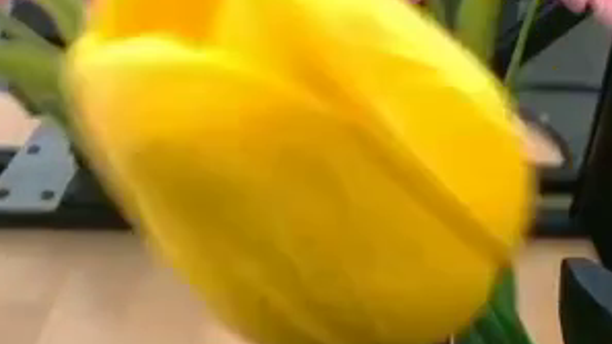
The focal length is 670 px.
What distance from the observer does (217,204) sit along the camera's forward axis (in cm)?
6.6

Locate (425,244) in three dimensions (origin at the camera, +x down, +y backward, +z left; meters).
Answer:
(0.007, -0.065, -0.012)

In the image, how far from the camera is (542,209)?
0.494m

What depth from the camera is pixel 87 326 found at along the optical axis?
0.448m

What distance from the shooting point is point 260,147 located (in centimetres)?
6.3

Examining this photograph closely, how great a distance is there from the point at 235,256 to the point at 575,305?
0.169 ft

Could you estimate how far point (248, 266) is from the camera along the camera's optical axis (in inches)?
2.68

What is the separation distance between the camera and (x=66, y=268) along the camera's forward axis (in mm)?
489

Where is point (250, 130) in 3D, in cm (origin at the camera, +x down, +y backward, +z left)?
(-0.4, -6.3, 0.5)

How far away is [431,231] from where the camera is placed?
6.5 centimetres

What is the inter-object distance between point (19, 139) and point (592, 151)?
45.6cm

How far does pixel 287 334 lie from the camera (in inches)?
2.79

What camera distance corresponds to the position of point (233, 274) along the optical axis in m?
0.069

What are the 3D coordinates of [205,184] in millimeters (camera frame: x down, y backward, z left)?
(1, -65, 9)
